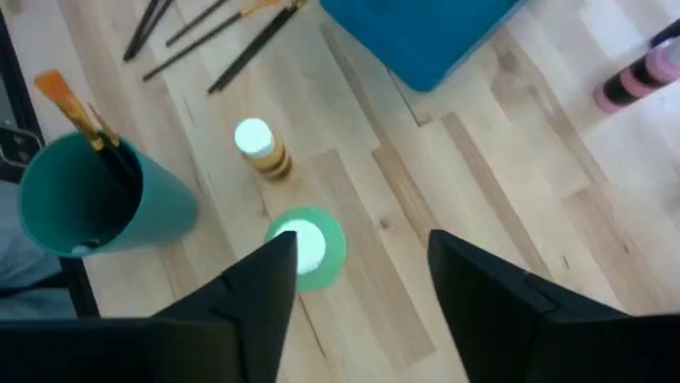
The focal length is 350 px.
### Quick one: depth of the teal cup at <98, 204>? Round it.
roughly 0.28 m

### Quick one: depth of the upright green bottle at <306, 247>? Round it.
roughly 0.18 m

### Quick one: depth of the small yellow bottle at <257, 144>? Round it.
roughly 0.26 m

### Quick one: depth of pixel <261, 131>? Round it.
roughly 0.26 m

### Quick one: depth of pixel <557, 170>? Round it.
roughly 0.35 m

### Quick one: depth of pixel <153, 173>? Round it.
roughly 0.25 m

